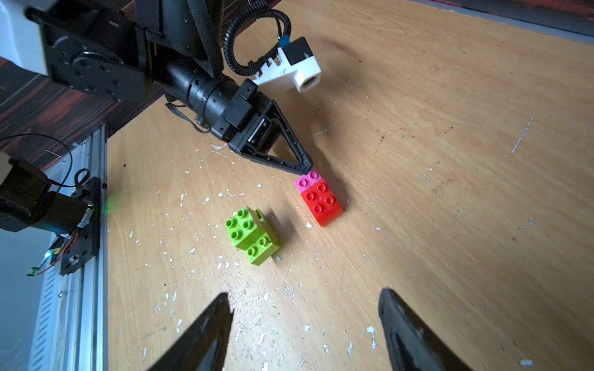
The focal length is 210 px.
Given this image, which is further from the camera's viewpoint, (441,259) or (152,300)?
(152,300)

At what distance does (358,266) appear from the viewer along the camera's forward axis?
8.72 inches

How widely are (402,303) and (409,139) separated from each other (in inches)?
9.07

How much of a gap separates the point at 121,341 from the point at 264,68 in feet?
1.246

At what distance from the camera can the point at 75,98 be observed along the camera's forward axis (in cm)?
54.3

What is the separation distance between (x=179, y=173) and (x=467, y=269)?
17.37 inches

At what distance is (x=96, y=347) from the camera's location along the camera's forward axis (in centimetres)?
28.6

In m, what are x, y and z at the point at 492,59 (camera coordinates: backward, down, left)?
(-0.279, -0.155, -0.260)

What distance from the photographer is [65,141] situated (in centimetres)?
59.0

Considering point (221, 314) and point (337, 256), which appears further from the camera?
point (337, 256)

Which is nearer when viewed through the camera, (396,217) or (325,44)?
(396,217)

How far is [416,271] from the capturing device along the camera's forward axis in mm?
203

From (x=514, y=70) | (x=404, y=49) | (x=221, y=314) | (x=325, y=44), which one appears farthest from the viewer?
(x=325, y=44)

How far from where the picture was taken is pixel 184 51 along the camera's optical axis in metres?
0.205

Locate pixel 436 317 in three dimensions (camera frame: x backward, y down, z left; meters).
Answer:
(-0.183, 0.111, -0.121)

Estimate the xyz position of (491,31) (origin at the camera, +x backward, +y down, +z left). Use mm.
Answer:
(-301, -207, -280)

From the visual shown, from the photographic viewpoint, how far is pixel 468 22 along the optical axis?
32.3cm

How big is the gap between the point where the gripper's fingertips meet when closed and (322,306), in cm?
14.2

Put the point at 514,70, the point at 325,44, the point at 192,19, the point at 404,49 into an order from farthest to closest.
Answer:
the point at 325,44 > the point at 404,49 > the point at 514,70 > the point at 192,19

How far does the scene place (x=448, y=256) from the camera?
0.199m

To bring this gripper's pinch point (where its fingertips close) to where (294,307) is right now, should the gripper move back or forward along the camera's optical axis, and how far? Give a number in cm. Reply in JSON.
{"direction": "forward", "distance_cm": 13.0}

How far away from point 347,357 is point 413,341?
16.1 centimetres

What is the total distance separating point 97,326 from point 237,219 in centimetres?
28.4

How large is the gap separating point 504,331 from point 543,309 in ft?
0.113

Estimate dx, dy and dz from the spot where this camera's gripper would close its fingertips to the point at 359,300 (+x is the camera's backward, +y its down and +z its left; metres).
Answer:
(-0.113, 0.058, -0.059)

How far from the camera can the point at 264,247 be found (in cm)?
22.5

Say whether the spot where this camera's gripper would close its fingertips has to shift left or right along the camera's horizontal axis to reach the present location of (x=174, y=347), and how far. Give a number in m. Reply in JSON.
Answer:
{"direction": "left", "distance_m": 0.042}
